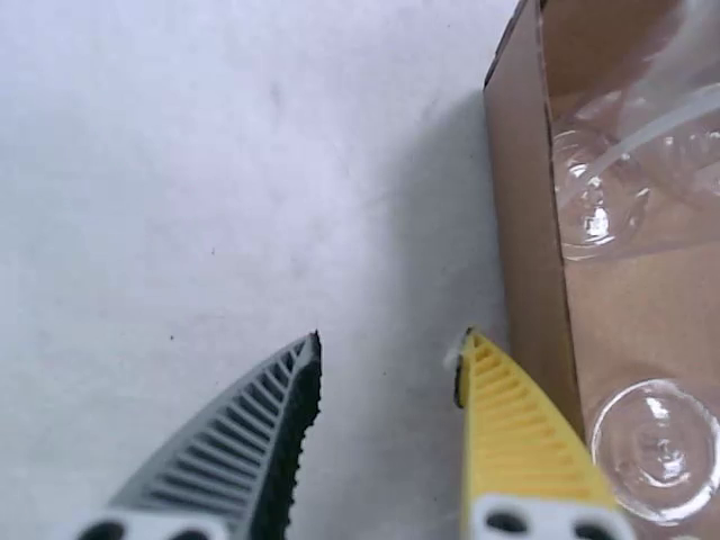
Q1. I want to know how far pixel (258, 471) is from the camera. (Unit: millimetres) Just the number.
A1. 86

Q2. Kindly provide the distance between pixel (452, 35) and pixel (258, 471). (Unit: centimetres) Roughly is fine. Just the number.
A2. 14

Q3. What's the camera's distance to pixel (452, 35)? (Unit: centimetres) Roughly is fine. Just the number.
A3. 16

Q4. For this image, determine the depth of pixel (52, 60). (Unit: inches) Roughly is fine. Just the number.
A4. 6

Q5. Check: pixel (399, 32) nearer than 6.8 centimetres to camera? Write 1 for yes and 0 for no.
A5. 0

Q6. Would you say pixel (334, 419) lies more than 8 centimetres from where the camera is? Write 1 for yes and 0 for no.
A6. 1

